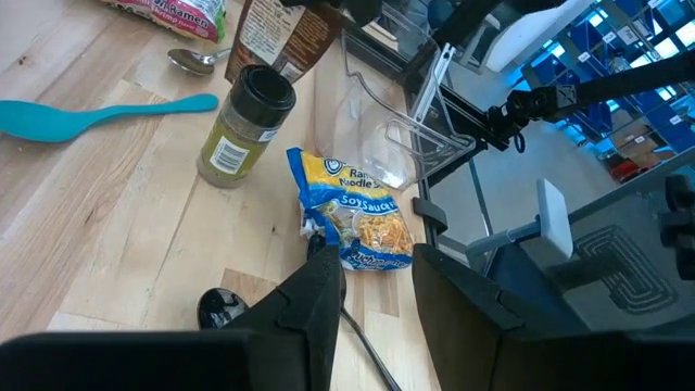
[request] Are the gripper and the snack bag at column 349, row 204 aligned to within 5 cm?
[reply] No
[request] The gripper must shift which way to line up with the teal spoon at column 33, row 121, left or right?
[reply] Left
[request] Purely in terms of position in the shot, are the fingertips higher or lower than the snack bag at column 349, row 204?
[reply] Lower
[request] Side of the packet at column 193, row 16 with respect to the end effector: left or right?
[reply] Left
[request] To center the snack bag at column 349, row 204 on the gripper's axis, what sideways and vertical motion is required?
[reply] Left 1.2 cm, down 6.3 cm
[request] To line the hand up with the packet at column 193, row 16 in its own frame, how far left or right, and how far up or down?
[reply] Left 17.3 cm, up 11.0 cm
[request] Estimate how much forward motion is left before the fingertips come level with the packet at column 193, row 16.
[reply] 30.8 cm
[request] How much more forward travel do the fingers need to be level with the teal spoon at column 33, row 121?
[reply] 14.8 cm
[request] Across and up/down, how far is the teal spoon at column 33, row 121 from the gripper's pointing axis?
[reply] Left 23.0 cm, up 2.4 cm
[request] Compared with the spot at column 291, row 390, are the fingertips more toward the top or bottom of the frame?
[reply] Top
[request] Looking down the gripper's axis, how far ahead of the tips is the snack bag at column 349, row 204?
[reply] 21.3 cm
